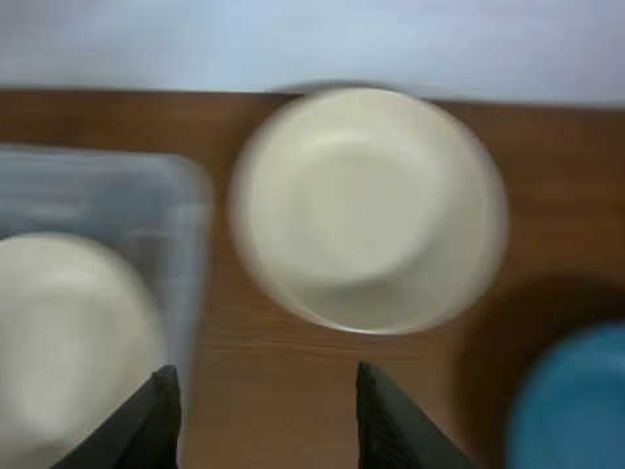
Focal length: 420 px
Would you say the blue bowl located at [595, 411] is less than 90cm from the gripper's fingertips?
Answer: Yep
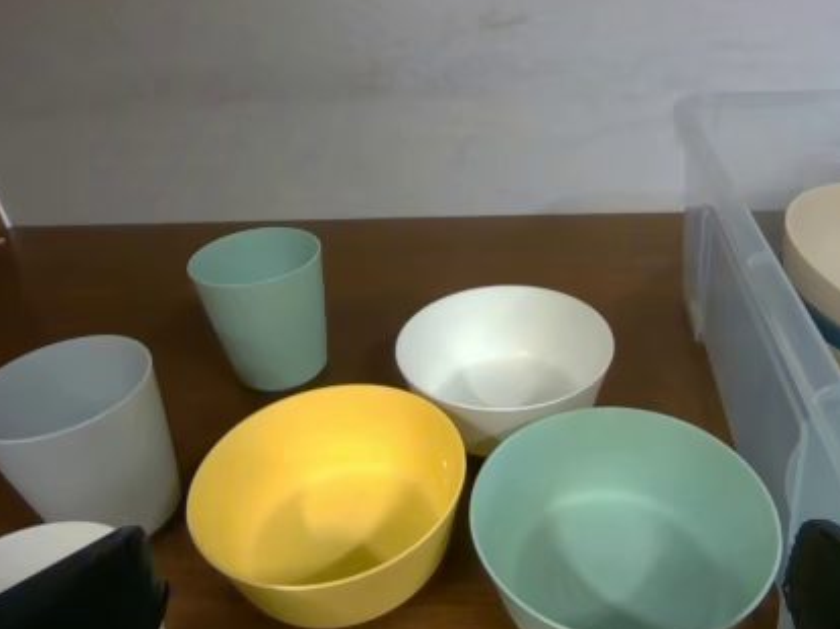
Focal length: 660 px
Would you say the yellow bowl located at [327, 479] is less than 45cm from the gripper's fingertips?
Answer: Yep
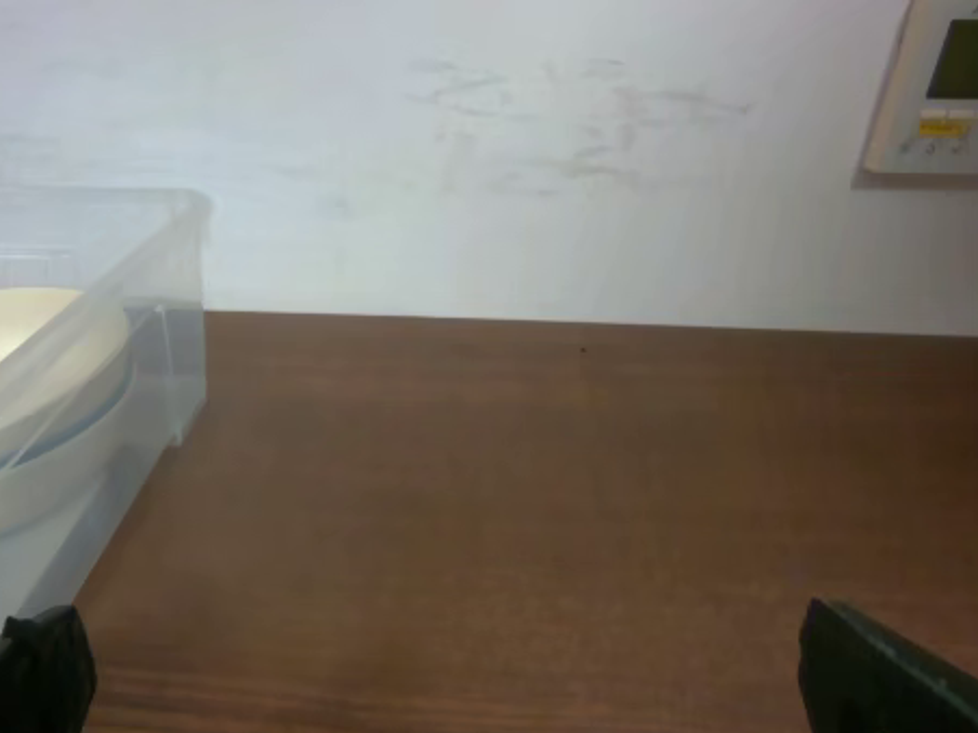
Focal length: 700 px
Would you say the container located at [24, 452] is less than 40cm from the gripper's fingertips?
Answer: Yep
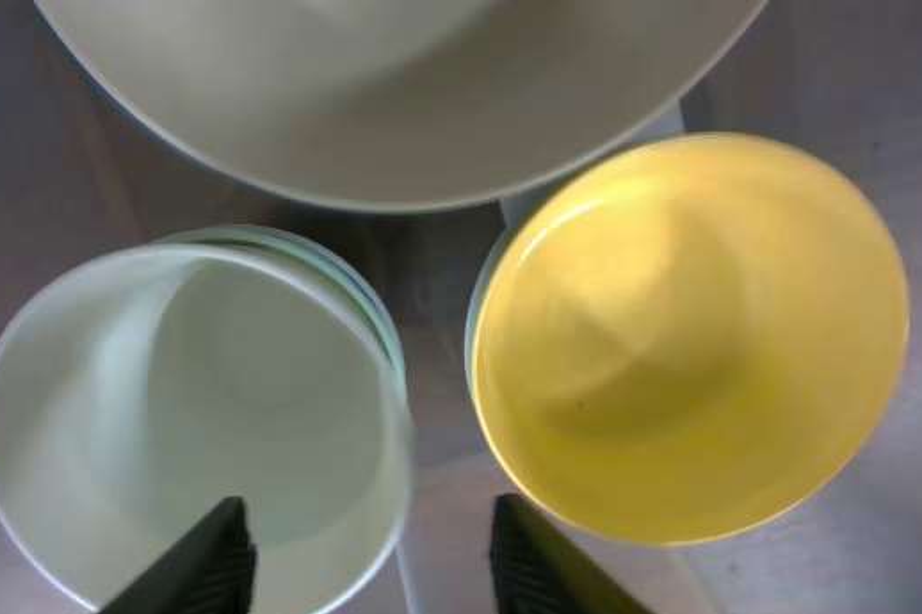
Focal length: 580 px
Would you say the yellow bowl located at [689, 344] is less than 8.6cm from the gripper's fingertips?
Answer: Nope
